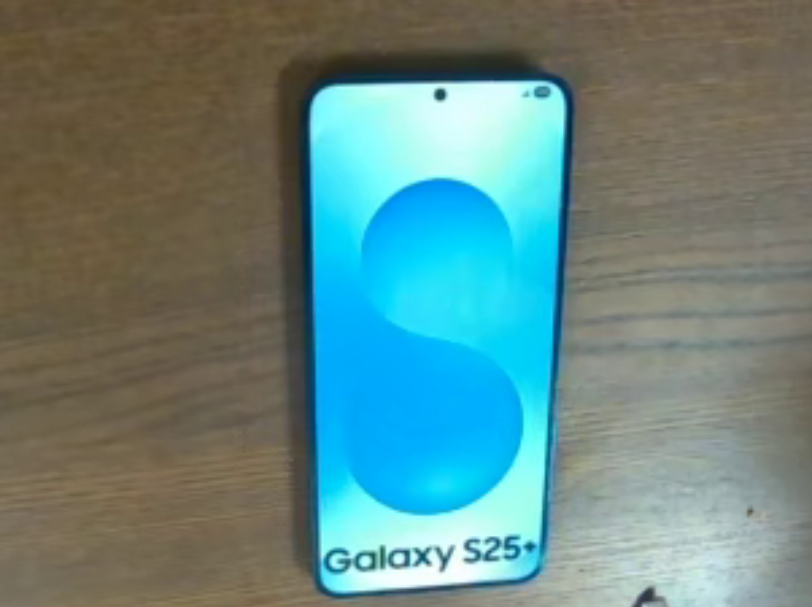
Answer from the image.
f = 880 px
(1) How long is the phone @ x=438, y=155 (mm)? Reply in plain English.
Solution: Along its longest axis, the phone @ x=438, y=155 measures 155 millimetres.
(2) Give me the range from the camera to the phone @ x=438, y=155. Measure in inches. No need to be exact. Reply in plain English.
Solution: The camera sees the phone @ x=438, y=155 at a depth of 10 inches.
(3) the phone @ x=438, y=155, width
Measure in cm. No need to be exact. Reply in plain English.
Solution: The width of the phone @ x=438, y=155 is 7 centimetres.
